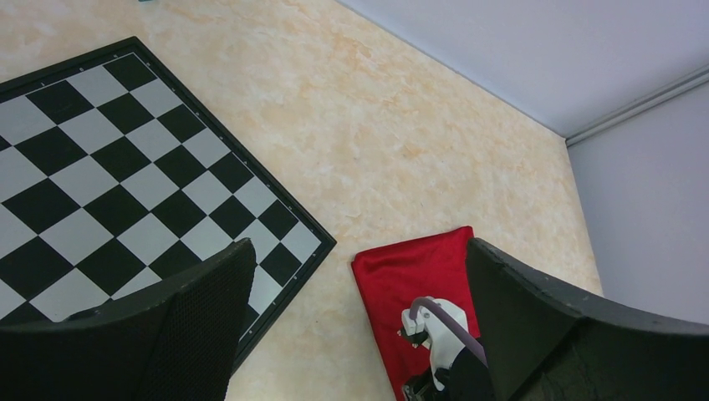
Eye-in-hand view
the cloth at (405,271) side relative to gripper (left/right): right
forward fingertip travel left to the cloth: 0.166 meters
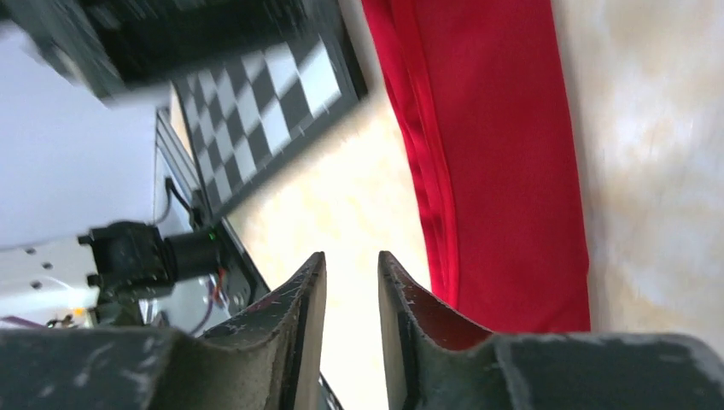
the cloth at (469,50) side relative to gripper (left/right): right
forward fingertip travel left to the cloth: 0.090 meters
